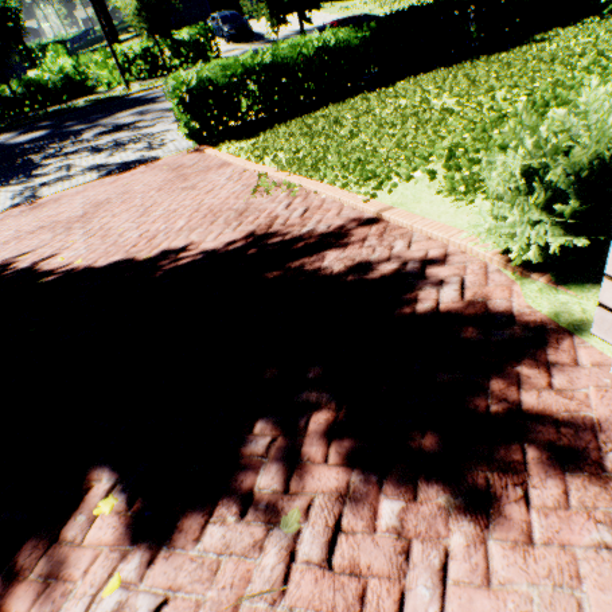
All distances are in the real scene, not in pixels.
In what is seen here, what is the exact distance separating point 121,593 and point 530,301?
9.46ft

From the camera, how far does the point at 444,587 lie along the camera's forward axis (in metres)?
1.81

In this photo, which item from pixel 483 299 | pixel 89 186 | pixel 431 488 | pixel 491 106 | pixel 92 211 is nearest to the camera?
pixel 431 488

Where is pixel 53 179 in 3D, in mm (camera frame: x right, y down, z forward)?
(-6828, -3483, 11786)

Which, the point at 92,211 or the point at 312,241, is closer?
the point at 312,241

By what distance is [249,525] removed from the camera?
7.30 feet

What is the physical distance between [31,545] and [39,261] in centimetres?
502

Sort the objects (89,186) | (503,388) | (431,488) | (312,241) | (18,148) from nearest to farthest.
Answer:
(431,488), (503,388), (312,241), (89,186), (18,148)

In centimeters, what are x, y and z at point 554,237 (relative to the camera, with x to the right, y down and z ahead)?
(162, -45, 269)

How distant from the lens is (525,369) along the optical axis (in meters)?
2.53

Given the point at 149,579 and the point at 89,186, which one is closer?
the point at 149,579

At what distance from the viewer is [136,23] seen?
19754 mm

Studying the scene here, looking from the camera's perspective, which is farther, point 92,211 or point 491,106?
point 92,211

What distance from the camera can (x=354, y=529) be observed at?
208 centimetres

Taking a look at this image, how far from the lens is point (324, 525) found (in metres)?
2.13

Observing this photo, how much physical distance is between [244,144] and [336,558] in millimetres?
10160

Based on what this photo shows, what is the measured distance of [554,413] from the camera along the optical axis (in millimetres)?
2265

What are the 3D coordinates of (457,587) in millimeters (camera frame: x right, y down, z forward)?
(619, 1124, 1800)

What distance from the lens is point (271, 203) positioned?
19.3 ft

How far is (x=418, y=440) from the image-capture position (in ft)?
7.70

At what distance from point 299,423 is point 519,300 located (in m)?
1.76

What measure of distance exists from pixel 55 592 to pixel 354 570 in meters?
1.44

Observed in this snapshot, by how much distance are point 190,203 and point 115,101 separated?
17551 millimetres
